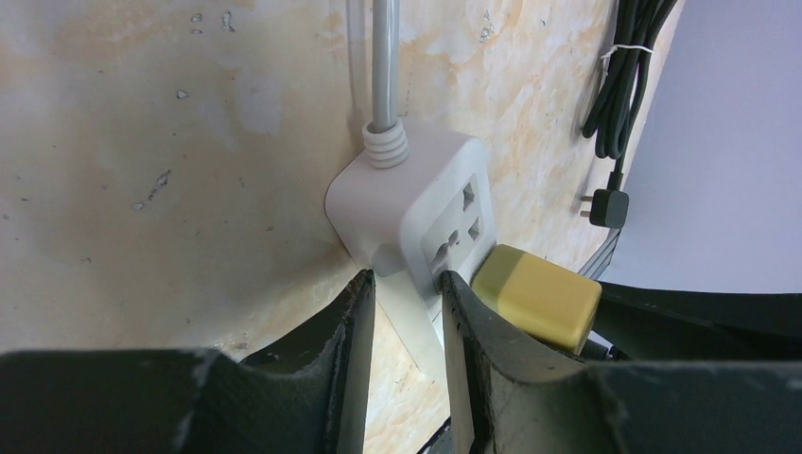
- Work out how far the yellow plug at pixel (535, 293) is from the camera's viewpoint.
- Approx. 0.157 m
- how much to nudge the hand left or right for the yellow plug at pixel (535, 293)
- 0.049 m to the right
